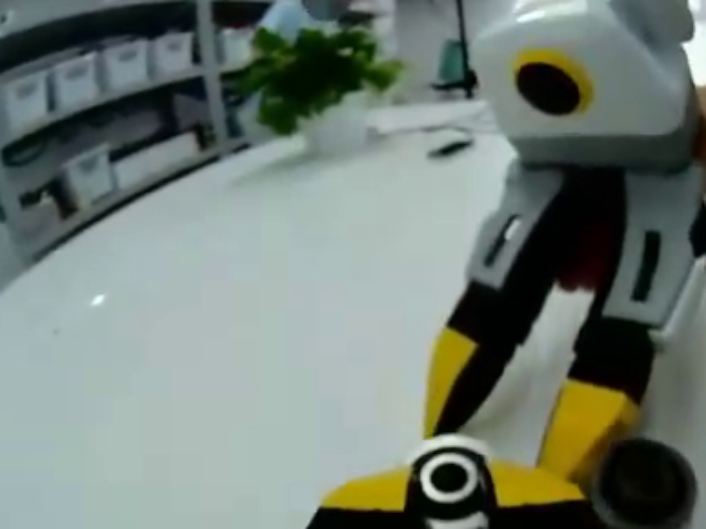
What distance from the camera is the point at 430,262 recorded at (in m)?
0.291

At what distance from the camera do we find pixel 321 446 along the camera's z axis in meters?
0.159

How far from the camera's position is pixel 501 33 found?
104 millimetres

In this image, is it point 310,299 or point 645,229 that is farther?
point 310,299

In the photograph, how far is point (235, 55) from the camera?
2227mm

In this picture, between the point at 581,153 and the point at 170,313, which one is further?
the point at 170,313

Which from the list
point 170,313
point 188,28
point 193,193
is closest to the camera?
point 170,313

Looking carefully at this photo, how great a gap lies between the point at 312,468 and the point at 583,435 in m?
0.111

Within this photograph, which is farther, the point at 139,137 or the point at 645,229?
the point at 139,137

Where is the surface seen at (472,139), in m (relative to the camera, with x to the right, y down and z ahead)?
(0.225, -0.251, 0.707)

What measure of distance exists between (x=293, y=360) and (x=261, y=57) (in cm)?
73.6

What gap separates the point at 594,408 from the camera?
9.1 centimetres

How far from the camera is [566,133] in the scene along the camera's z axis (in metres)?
0.116

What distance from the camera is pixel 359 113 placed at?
2.566 feet

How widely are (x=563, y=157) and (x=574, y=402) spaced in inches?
3.73

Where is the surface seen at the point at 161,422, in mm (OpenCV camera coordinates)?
(-117, 86, 192)

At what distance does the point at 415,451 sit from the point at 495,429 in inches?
1.56

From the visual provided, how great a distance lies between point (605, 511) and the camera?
0.082 metres

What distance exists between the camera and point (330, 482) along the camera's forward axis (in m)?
0.141

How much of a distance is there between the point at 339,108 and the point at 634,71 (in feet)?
2.395

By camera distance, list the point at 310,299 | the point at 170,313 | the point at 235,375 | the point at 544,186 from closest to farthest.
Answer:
the point at 544,186 → the point at 235,375 → the point at 310,299 → the point at 170,313

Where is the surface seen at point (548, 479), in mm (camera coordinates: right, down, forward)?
(50, 58, 82)

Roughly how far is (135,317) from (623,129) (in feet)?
1.239
